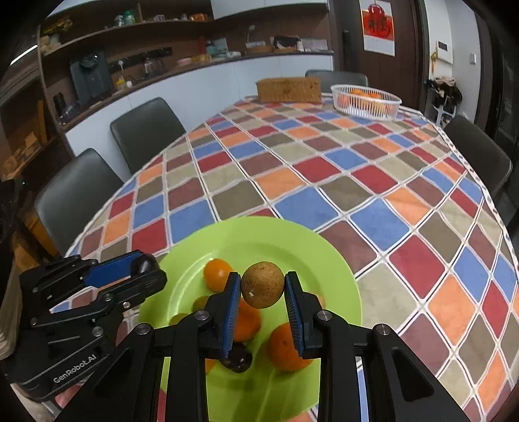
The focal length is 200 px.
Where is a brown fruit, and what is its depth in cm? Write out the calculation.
Pixel: (262, 284)
Endpoints: (262, 261), (262, 308)
Apparent size = 308 - 261 = 47 px
Actual size: about 2.8 cm
Depth = focal length * actual size / apparent size = 200 * 2.8 / 47 = 11.9 cm
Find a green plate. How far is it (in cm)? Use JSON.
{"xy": [258, 394], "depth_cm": 11.5}
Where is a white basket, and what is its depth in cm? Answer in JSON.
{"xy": [366, 107], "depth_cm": 50.0}
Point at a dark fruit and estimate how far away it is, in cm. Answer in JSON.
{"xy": [238, 361], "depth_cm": 12.7}
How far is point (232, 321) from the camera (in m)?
0.086
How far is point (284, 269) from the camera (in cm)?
19.9
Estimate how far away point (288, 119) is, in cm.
51.8
